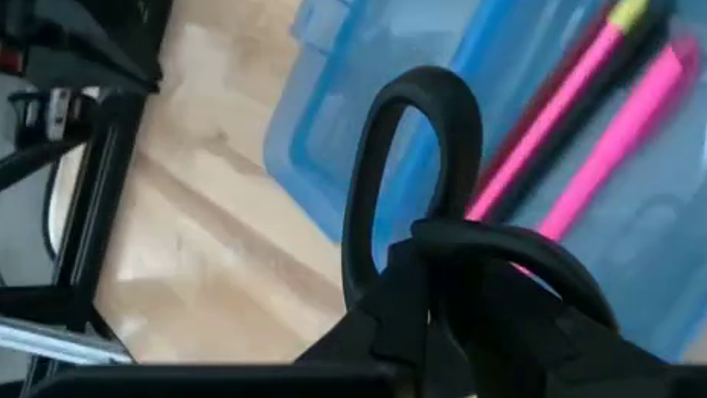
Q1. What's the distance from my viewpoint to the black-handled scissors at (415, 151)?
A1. approximately 0.274 m

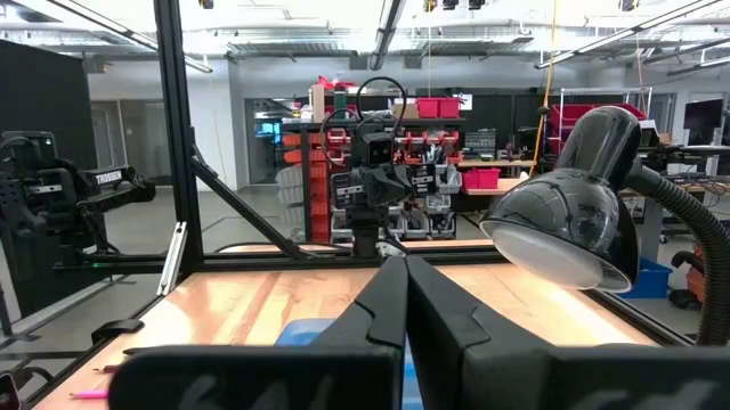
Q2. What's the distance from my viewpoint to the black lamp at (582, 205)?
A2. approximately 0.288 m

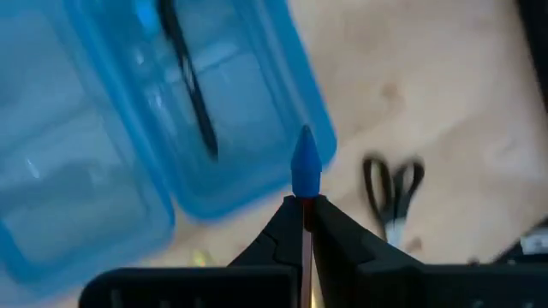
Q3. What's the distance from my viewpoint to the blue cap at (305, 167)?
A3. approximately 0.098 m

